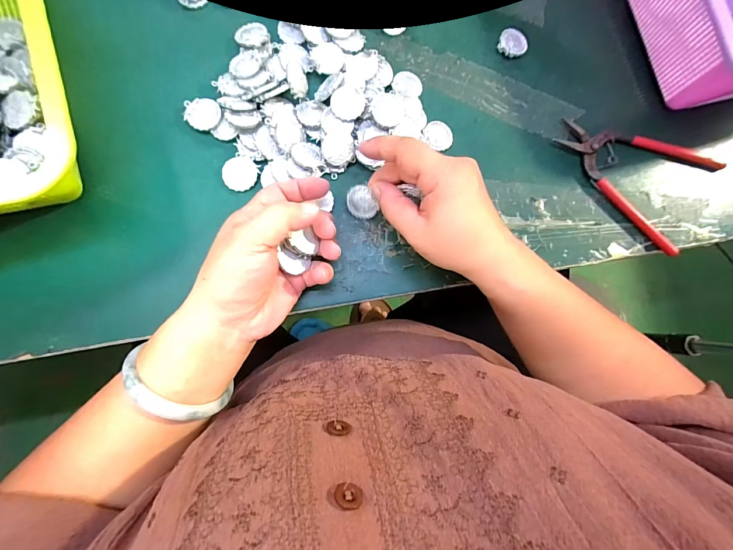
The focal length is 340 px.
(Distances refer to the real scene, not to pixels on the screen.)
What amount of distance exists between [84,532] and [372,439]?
0.533ft

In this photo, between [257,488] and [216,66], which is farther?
[216,66]

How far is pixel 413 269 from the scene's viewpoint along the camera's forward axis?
290 millimetres

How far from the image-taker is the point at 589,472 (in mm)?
148

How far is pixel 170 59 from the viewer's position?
0.294 metres

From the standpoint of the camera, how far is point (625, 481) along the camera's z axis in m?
0.145

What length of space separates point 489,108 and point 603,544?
318 mm

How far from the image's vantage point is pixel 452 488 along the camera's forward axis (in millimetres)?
154

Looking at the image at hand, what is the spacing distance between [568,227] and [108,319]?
0.392 m

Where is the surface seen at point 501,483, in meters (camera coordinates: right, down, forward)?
(0.059, 0.092, 0.148)

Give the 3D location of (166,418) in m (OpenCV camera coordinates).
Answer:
(-0.118, 0.084, 0.199)

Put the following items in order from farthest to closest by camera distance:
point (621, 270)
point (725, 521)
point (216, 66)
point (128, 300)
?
point (621, 270)
point (216, 66)
point (128, 300)
point (725, 521)

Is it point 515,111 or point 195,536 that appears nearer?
point 195,536

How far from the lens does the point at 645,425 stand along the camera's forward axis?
0.712ft

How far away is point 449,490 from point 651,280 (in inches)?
51.89

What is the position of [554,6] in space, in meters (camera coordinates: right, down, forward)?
(0.185, -0.264, 0.333)

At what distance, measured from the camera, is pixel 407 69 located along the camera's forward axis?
0.311 metres

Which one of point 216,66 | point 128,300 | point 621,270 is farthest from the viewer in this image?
point 621,270

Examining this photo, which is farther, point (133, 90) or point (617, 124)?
point (617, 124)

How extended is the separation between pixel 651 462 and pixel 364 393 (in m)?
0.144

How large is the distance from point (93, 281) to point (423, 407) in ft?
0.869

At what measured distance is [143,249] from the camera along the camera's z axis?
268 mm

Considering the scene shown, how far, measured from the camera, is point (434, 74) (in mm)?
313
